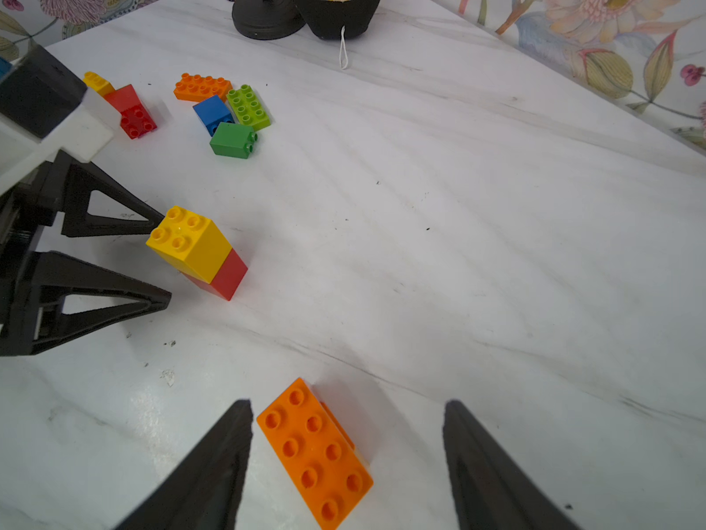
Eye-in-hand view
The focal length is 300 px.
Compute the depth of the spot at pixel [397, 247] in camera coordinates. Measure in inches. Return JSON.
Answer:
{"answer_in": 10.8}
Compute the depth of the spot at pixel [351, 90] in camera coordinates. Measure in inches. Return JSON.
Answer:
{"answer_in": 14.2}
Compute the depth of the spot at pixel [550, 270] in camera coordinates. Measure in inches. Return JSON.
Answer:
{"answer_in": 10.4}
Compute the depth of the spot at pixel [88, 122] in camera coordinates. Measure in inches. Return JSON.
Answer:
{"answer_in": 5.8}
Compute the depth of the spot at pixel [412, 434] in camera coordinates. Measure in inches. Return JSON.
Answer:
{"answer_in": 8.5}
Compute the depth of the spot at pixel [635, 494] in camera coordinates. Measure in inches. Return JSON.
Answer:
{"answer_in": 8.0}
